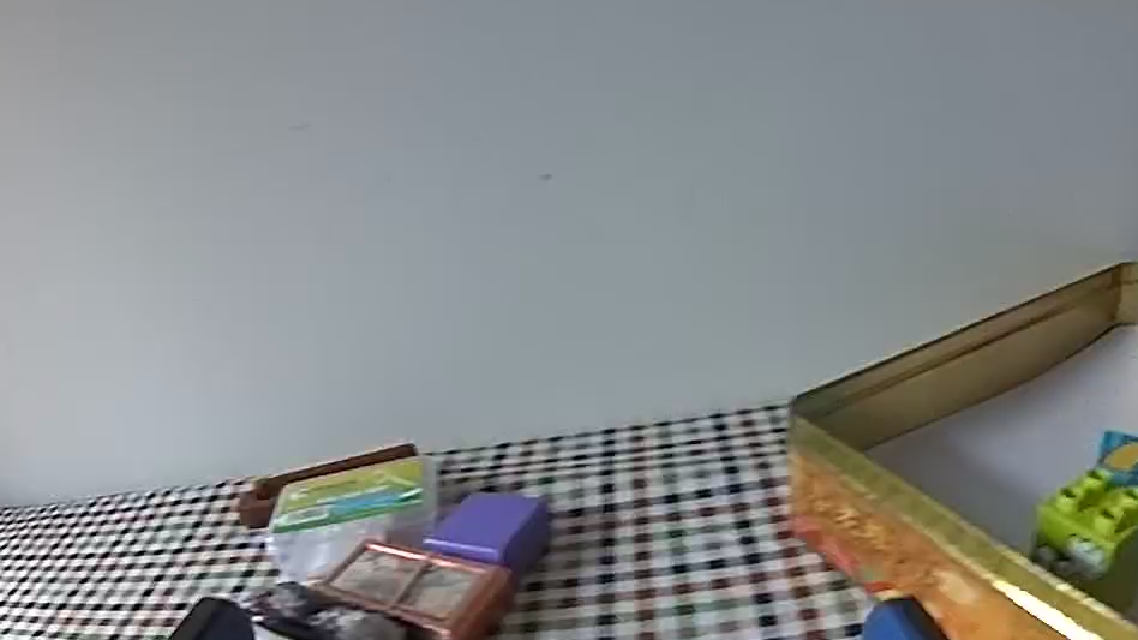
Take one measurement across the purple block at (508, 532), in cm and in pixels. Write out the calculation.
Real size ≈ 4.2 cm
Endpoints: (449, 514), (547, 544)
Apparent size = √((547 − 449)² + (544 − 514)²) = 102 px
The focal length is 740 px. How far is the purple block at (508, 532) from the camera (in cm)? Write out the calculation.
Distance = focal length × real size / apparent size = 740 × 4.2 / 102 = 30.5 cm
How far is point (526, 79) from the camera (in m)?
0.32
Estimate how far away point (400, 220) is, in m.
0.34
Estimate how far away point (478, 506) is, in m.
0.31
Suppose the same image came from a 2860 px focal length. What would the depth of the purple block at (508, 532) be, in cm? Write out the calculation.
Distance = focal length × real size / apparent size = 2860 × 4.2 / 102 = 117.8 cm
